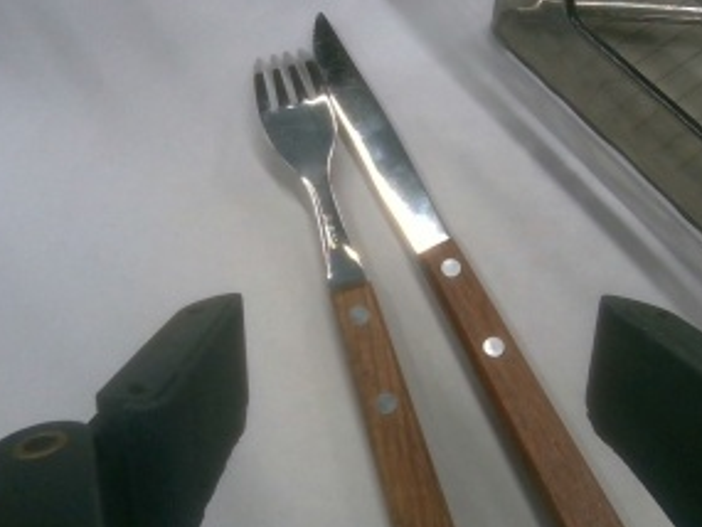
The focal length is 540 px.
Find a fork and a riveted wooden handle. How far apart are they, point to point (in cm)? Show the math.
Fork: at (299, 121), depth ≈ 17.8 cm
Riveted wooden handle: at (560, 471), depth ≈ 14.2 cm
Offset across the image ≈ 12.8 cm
Depth offset = 17.8 - 14.2 = 3.6 cm
Straight-line distance = sqrt(offset across the image^2 + depth offset^2) = sqrt(12.8^2 + 3.6^2) = 13.3 cm
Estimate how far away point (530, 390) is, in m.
0.150
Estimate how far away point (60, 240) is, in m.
0.183
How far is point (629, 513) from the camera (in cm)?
14.6
